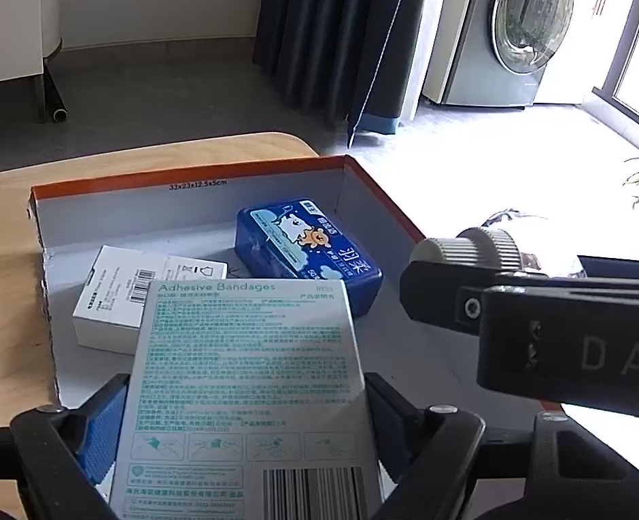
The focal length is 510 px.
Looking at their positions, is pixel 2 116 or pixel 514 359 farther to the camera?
pixel 2 116

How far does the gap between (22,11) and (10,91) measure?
476mm

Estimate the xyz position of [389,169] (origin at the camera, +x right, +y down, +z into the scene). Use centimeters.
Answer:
(18.0, -22.8, 126.5)

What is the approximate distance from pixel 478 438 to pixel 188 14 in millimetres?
1638

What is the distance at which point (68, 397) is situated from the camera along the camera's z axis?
224 millimetres

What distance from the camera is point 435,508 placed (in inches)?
2.65

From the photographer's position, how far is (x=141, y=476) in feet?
0.353

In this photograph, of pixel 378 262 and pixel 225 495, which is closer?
pixel 225 495

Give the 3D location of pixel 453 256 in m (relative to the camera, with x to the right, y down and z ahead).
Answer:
(0.040, -0.001, 0.147)

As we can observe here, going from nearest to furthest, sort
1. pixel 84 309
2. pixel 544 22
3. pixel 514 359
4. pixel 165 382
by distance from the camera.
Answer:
pixel 514 359, pixel 165 382, pixel 84 309, pixel 544 22

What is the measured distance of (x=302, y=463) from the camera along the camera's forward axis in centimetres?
11.6

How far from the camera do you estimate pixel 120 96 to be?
128.3cm

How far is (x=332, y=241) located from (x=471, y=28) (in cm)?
146.5

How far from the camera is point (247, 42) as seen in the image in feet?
5.246

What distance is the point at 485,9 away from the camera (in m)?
1.444

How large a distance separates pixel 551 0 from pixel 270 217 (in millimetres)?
1811

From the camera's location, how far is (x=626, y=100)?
6.905 feet

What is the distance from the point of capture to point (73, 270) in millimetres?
285

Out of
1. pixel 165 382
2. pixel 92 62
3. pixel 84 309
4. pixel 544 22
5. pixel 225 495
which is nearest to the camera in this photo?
pixel 225 495

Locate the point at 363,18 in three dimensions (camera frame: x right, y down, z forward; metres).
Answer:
(0.122, -0.589, 1.150)

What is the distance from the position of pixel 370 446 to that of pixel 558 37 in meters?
2.024

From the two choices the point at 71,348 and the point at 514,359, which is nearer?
the point at 514,359

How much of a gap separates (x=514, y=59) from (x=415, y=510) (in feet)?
6.145
